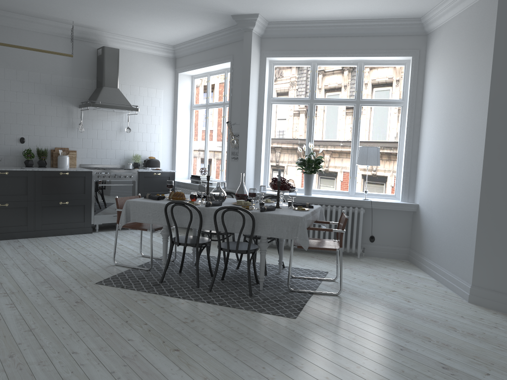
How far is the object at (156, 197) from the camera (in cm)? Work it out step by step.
Edge pixels: (145, 196), (165, 197)
Real size ≈ 23.1 cm
Size in the image = √((165 - 145)² + (197 - 196)²) = 20 px
Focal length ≈ 440 px
Distance = focal length · real size / size in the image = 440 · 23.1 / 20 = 508.2 cm
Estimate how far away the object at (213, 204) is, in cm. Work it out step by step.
Edge pixels: (205, 204), (222, 202)
Real size ≈ 18.9 cm
Size in the image = √((222 - 205)² + (204 - 202)²) = 17 px
Distance = focal length · real size / size in the image = 440 · 18.9 / 17 = 489.2 cm
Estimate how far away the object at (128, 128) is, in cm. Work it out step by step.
Edge pixels: (128, 114), (128, 133)
Real size ≈ 33.3 cm
Size in the image = 133 - 114 = 19 px
Distance = focal length · real size / size in the image = 440 · 33.3 / 19 = 771.2 cm
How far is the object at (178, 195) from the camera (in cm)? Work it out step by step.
Edge pixels: (168, 197), (185, 197)
Real size ≈ 20.2 cm
Size in the image = 185 - 168 = 17 px
Distance = focal length · real size / size in the image = 440 · 20.2 / 17 = 522.8 cm
